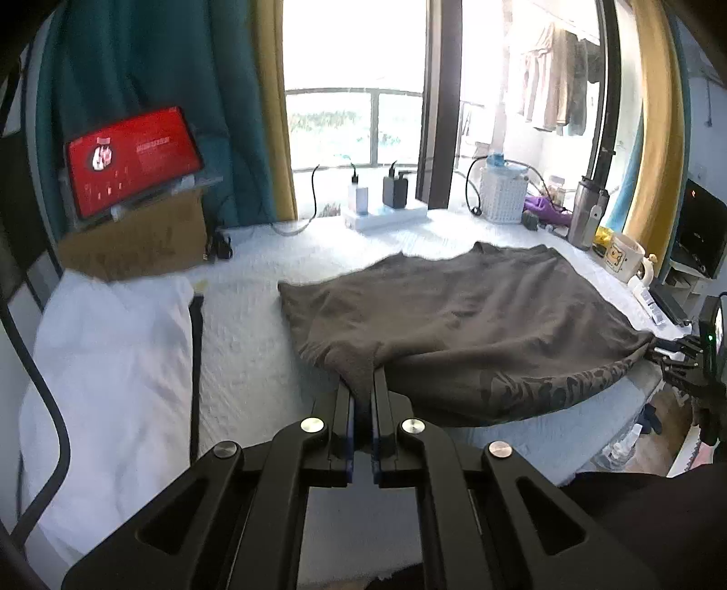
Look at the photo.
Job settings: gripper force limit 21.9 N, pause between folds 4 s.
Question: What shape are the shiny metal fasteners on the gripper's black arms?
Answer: They are round.

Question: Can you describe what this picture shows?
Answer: A black two-armed gripper holds the edge of a dark greyish-brown garment spread on a pale table, with a window, curtains and various household items behind it.

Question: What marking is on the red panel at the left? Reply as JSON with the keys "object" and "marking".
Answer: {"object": "red panel", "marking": "white round emblem with pale lettering beside it"}

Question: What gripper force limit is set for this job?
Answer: 21.9 N

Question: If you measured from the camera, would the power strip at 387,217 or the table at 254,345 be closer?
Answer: the table

